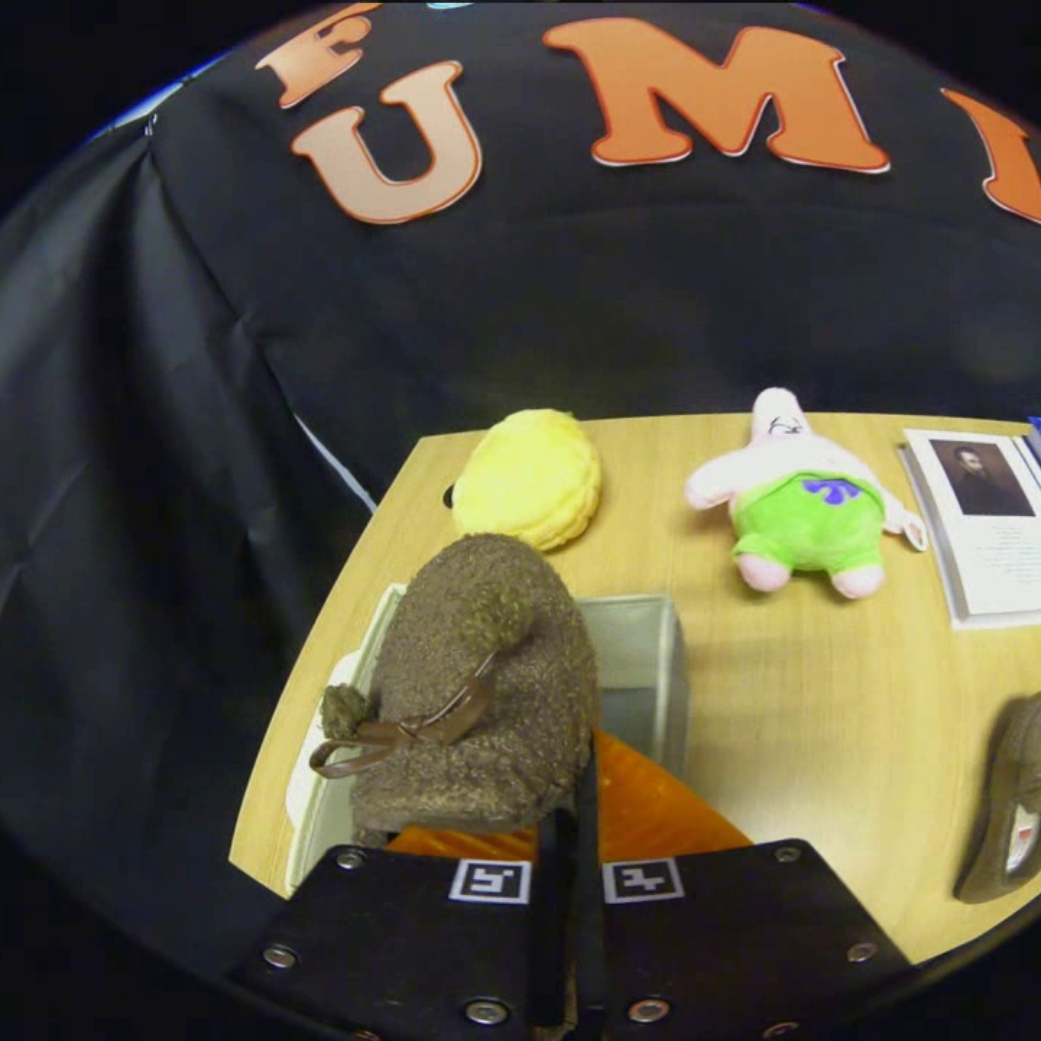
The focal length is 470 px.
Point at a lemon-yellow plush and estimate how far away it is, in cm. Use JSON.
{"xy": [527, 477], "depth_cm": 43.3}
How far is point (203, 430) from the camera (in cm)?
62.1
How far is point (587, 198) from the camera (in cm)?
42.2
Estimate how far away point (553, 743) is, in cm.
11.5
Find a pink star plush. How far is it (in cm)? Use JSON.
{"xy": [800, 498], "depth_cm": 33.5}
